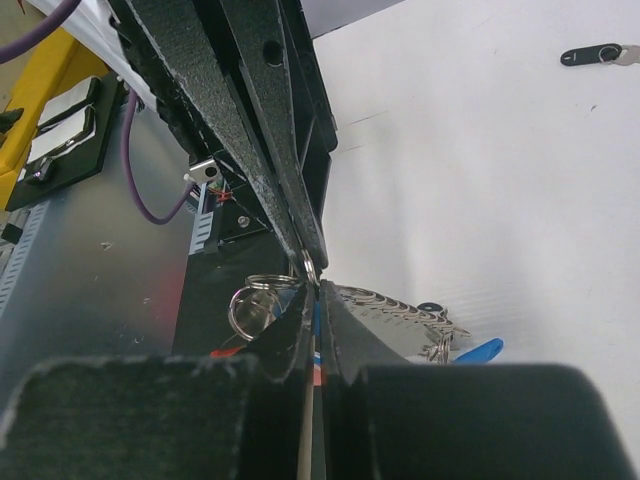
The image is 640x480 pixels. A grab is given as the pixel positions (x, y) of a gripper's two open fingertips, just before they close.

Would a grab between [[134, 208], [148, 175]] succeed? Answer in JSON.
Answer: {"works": true}

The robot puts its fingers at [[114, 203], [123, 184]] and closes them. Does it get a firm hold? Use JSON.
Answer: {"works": false, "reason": "misses"}

